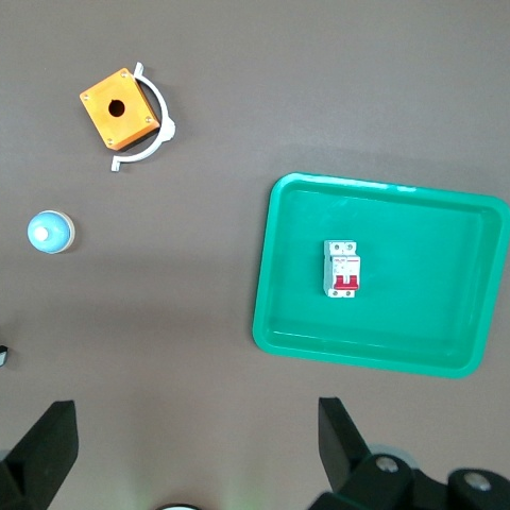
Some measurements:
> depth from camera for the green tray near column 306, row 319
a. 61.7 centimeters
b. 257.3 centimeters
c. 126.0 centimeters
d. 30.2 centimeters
a. 61.7 centimeters
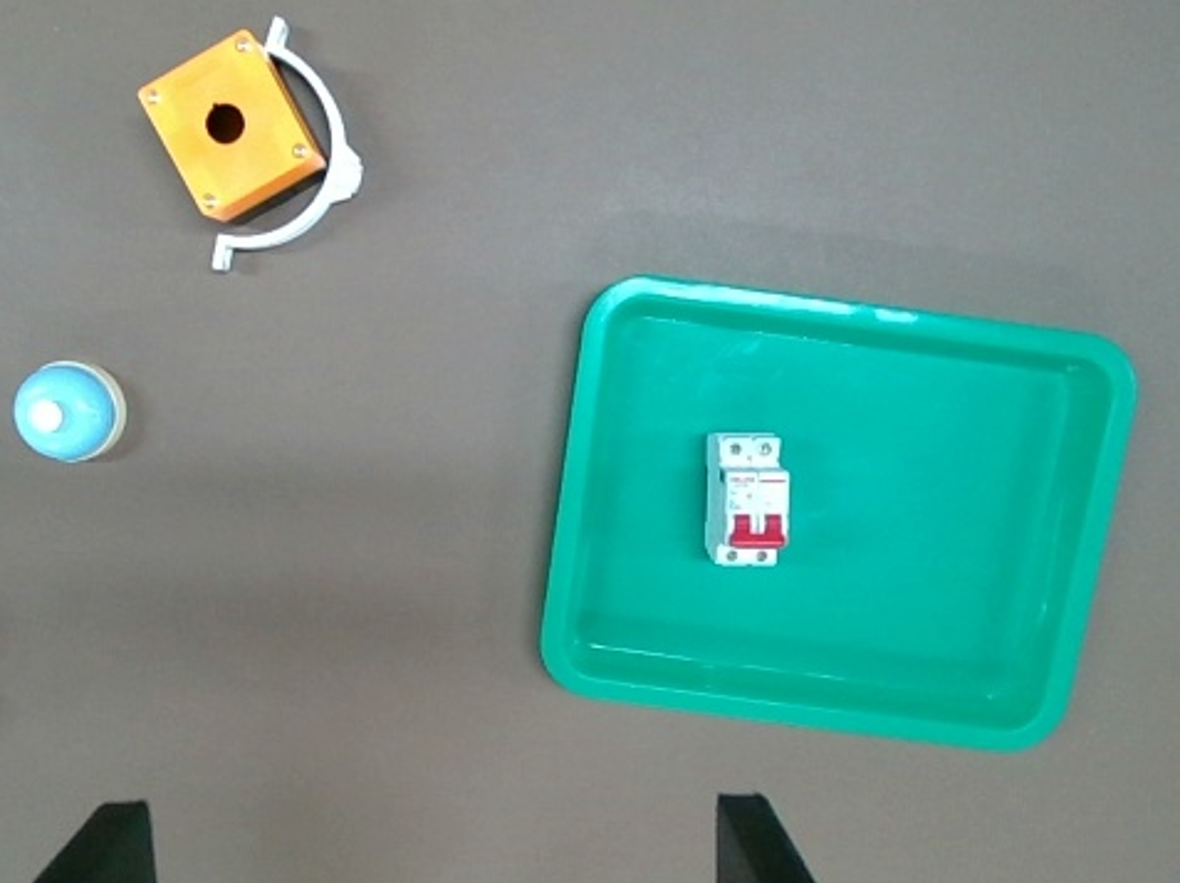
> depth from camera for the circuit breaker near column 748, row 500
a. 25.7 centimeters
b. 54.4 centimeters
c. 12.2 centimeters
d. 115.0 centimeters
b. 54.4 centimeters
